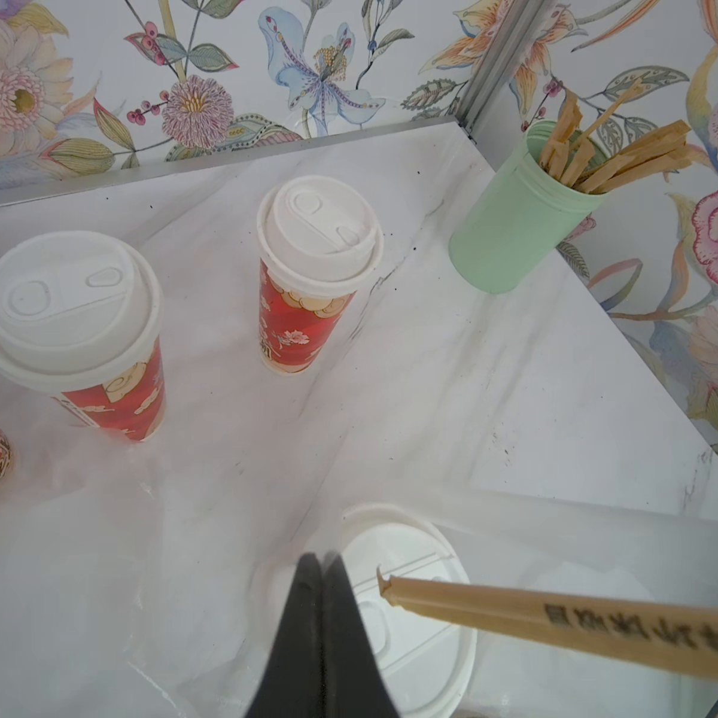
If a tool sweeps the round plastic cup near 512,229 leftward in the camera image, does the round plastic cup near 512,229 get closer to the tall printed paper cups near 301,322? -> Yes
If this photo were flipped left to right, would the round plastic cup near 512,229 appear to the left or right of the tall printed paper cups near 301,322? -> Left
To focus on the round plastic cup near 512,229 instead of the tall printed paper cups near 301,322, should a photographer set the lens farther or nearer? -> Farther
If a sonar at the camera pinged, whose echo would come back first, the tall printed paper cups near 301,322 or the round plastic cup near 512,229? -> The tall printed paper cups
